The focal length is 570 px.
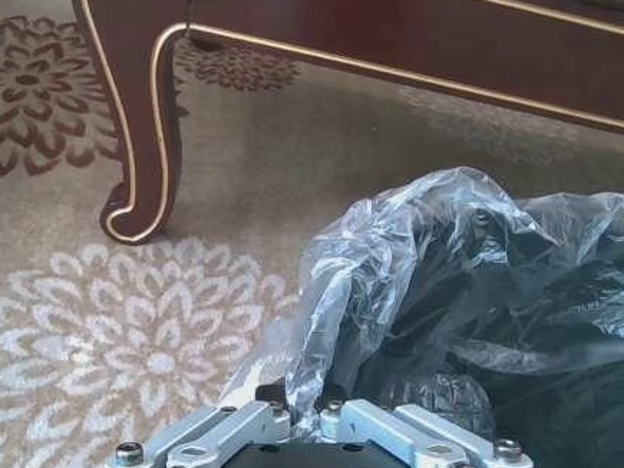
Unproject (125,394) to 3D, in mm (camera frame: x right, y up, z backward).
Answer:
(-199, -171, -582)

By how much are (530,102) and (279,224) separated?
15.39 inches

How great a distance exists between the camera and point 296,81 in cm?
126.4

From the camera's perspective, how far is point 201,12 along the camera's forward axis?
565 mm

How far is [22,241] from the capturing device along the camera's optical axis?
0.705 metres

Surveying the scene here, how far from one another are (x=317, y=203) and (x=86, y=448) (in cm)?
53.7

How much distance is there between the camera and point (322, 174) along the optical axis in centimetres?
100.5

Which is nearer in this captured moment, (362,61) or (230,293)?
(362,61)

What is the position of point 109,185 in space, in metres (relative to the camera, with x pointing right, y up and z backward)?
(-0.305, 0.072, -0.835)

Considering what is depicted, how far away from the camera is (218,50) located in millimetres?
1287

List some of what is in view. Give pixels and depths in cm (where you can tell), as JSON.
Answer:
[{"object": "crinkled grey plastic bag", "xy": [482, 264]}, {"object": "curved leg", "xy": [141, 101], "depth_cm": 62.6}]

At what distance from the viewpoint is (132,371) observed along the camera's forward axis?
1.989ft

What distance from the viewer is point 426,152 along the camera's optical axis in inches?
45.70

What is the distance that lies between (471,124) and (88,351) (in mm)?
1009

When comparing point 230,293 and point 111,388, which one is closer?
point 111,388

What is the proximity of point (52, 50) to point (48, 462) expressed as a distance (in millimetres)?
875

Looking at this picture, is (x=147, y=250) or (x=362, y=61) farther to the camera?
(x=147, y=250)

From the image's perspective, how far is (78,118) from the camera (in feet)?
3.114
